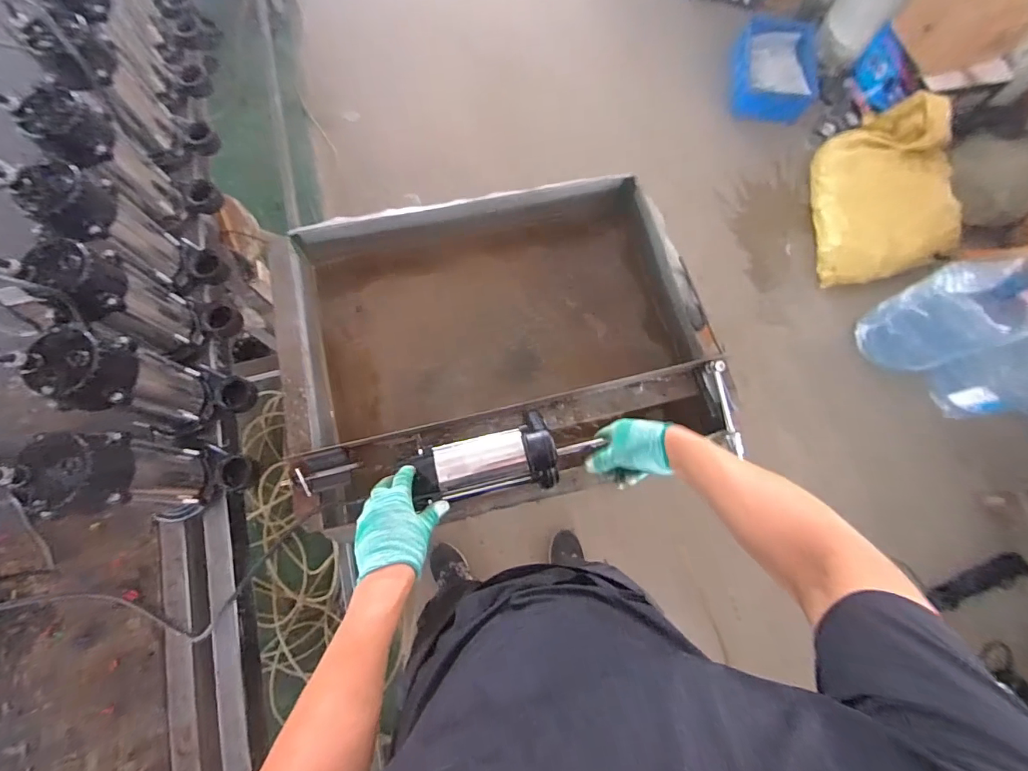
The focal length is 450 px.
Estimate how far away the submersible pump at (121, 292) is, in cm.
66.3
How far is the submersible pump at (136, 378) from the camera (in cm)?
63.6
